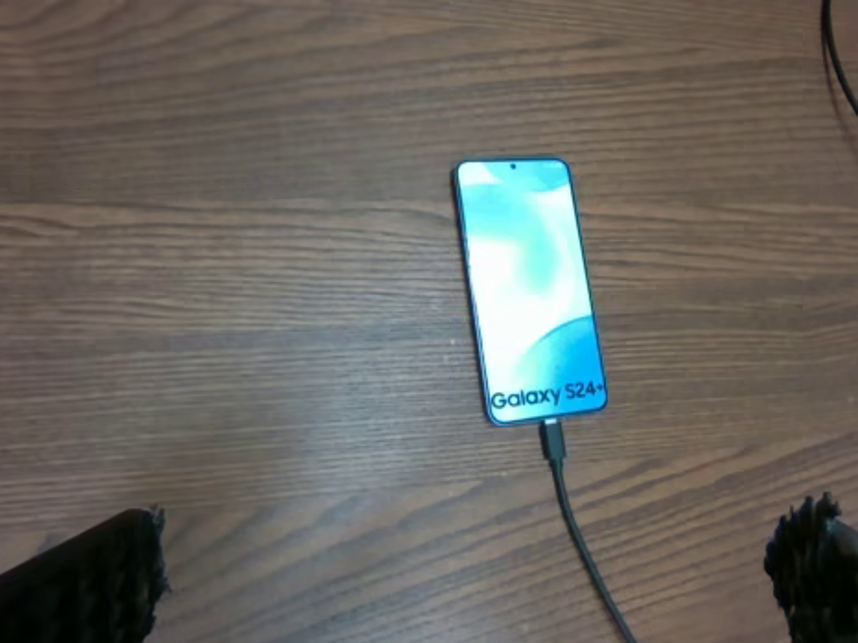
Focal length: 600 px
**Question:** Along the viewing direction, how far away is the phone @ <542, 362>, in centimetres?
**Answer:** 35.0cm

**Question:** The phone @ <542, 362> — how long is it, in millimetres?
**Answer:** 157mm

